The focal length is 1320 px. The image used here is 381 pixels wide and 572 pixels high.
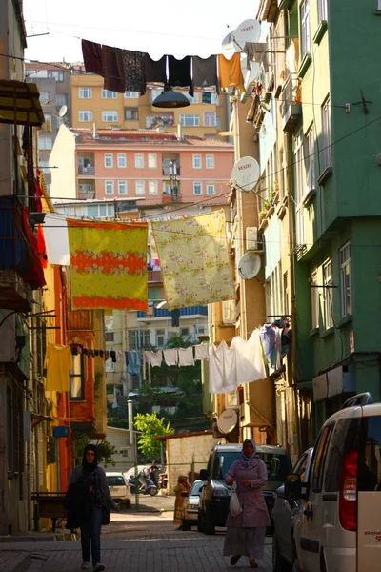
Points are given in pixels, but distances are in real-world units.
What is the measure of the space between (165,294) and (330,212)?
691cm

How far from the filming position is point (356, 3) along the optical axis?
1047 inches

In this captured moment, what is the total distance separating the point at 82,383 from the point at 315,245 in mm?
27531

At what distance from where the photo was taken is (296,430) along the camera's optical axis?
33469mm

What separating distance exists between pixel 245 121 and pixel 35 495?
16.9 metres

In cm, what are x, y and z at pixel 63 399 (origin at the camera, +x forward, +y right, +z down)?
(5169, -498, 445)

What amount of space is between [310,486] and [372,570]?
7.09 ft

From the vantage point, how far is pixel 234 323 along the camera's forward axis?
5797 centimetres

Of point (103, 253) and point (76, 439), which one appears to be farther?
point (76, 439)

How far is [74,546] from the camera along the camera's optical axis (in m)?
22.3

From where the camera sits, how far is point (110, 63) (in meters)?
28.7

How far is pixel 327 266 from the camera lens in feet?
96.3

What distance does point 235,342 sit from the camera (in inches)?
1490

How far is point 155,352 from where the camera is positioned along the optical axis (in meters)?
53.0

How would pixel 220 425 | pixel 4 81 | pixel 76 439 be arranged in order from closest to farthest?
pixel 4 81 → pixel 220 425 → pixel 76 439

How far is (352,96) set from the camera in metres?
26.5

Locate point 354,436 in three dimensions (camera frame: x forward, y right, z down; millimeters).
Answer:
(10008, 1245, 1136)

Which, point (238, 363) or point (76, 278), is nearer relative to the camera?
point (76, 278)

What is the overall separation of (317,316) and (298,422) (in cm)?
365

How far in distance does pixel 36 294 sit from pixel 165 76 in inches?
359

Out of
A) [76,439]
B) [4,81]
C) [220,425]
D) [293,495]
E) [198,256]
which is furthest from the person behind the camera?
[76,439]

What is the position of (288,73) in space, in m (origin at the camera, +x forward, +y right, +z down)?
(32.28, 2.39, -5.18)
